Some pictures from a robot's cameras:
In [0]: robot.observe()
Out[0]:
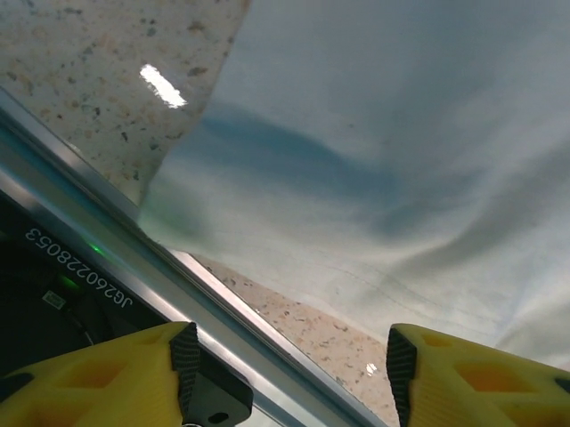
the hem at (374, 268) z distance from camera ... 129 mm
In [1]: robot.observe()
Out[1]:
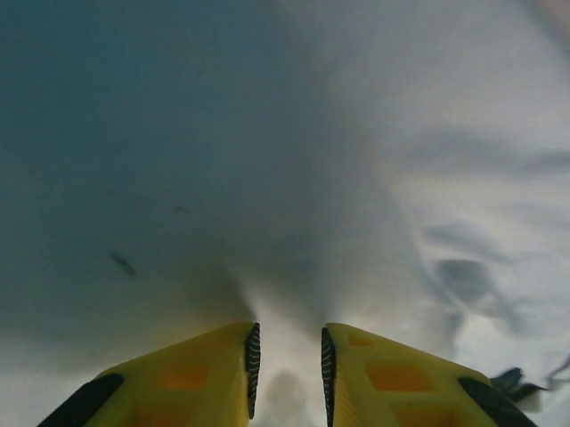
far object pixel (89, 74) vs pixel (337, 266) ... pixel (337, 266)
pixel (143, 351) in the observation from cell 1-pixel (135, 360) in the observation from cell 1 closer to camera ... pixel (135, 360) in the observation from cell 1
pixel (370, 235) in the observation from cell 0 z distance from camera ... 122 mm
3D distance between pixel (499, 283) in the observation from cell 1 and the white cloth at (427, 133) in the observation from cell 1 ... 95 mm
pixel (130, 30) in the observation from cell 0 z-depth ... 93 mm
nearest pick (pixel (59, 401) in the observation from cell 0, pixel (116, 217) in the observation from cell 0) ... pixel (59, 401) in the observation from cell 0
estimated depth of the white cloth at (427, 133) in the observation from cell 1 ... 93 mm
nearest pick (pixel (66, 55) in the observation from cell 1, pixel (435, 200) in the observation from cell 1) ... pixel (66, 55) in the observation from cell 1
